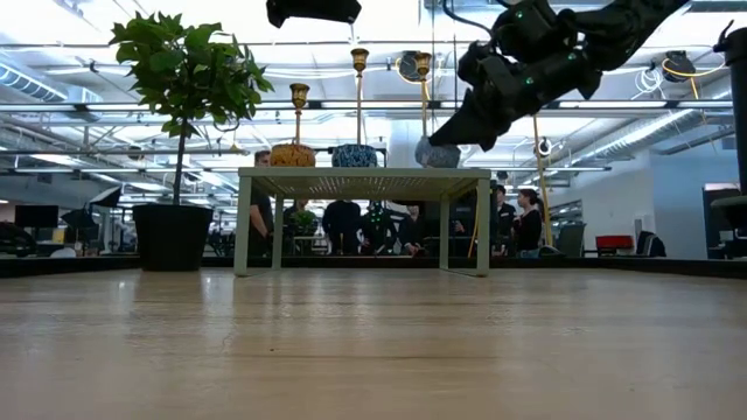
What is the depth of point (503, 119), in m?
0.483
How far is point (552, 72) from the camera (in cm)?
46.1
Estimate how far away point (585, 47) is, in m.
0.473
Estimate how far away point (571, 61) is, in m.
0.459
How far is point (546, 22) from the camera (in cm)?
48.0
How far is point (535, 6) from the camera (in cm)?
48.9
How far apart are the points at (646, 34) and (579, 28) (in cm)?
7.7
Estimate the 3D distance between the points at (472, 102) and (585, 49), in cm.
16.0
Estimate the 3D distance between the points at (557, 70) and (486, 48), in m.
0.090
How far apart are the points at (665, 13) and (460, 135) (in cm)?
26.3
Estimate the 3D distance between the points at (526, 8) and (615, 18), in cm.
10.5
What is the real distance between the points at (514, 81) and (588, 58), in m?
0.160
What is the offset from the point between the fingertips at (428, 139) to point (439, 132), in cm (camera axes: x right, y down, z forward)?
1.2, -0.7, -0.9
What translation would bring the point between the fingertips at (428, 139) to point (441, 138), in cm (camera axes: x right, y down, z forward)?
1.5, 0.1, -1.1
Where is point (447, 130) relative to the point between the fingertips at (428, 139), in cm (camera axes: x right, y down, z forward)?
2.2, -0.9, -1.3
